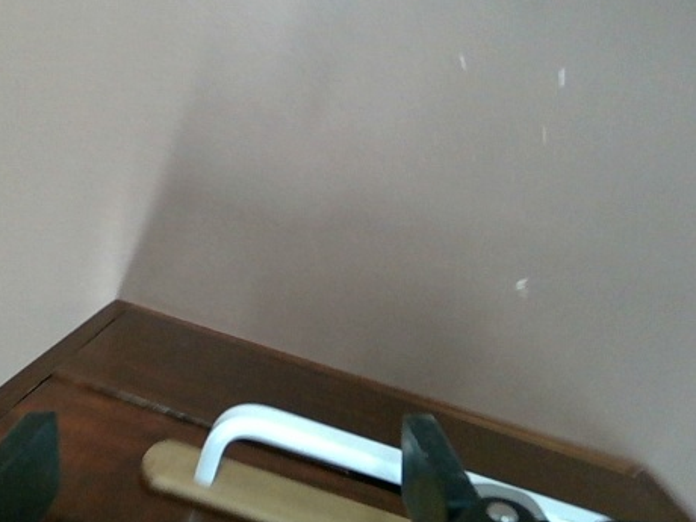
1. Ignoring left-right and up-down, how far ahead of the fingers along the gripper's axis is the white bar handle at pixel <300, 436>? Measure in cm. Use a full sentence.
The approach-axis offset between the TCP and the white bar handle at pixel <300, 436> is 4.6 centimeters.
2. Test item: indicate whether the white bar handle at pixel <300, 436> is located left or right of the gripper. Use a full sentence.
The white bar handle at pixel <300, 436> lies to the gripper's right.
